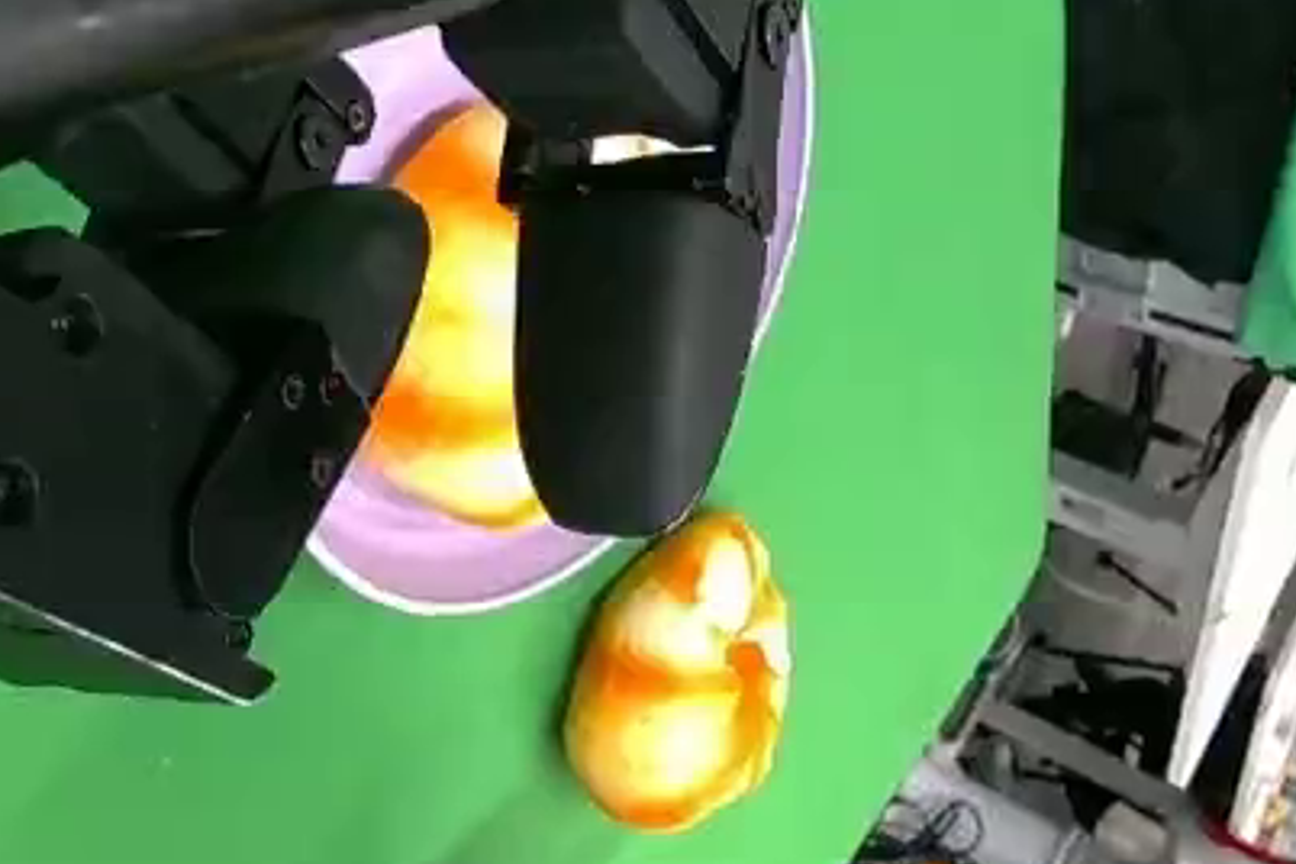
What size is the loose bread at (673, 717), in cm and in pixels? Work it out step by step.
Actual size ≈ 10.5 cm
Edges: (651, 831), (715, 512)
Size in pixels = √((715 − 651)² + (831 − 512)²) = 325 px
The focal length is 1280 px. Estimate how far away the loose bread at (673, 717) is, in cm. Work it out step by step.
Distance from the camera = focal length × actual size / size in pixels = 1280 × 10.5 / 325 = 41.4 cm
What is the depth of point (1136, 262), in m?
1.062
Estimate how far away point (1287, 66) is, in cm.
86.9
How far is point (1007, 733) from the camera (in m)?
3.174
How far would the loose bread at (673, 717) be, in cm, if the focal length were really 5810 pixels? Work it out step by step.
Distance from the camera = focal length × actual size / size in pixels = 5810 × 10.5 / 325 = 187.7 cm
